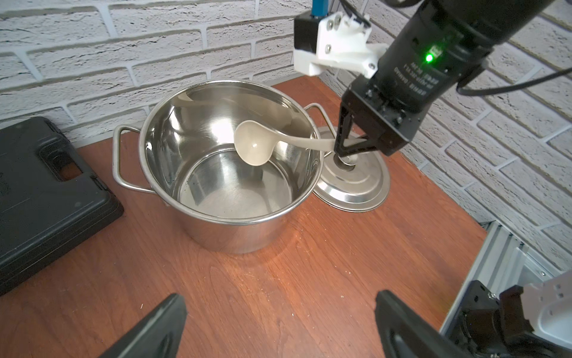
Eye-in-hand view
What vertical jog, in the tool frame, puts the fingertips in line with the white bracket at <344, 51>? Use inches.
up 4.2

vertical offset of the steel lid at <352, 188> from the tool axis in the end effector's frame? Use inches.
down 5.5

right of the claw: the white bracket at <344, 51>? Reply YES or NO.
YES

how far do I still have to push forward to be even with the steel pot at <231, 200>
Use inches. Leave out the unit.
11.7

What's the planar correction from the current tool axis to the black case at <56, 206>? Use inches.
left 13.3, down 3.0

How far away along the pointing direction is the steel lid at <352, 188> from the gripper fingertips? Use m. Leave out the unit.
0.367

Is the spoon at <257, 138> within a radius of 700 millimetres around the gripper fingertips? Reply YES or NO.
YES

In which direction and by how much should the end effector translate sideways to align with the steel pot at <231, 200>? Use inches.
left 4.1

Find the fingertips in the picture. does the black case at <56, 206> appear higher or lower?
higher

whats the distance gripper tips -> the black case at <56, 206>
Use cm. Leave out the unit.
39.6

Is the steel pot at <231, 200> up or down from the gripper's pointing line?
down

